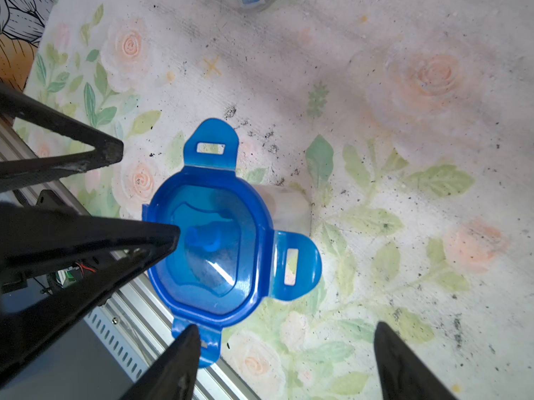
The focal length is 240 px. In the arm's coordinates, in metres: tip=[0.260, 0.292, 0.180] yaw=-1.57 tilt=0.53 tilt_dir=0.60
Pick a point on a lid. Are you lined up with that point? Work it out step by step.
Lid: at (209, 251)
Spot straight below the gripper: (311, 288)
Offset right in the image: about -0.060 m
Offset up in the image: about 0.018 m
Image right, in the arm's axes = (cos(yaw), sin(yaw)) = (cos(-1.57), sin(-1.57)) = (0.001, -1.000)
Image up, in the arm's axes = (-sin(yaw), cos(yaw)) = (1.000, 0.001)
Move = offset right * image right + offset up * image up = -0.060 * (0.001, -1.000) + 0.018 * (1.000, 0.001) = (0.018, 0.060) m
Target = tip + move = (0.260, 0.292) + (0.018, 0.060) = (0.278, 0.352) m
Length of the move = sqrt(0.018^2 + 0.060^2) = 0.063 m
Lined up (within 0.02 m)? 0.063 >= 0.02, so no
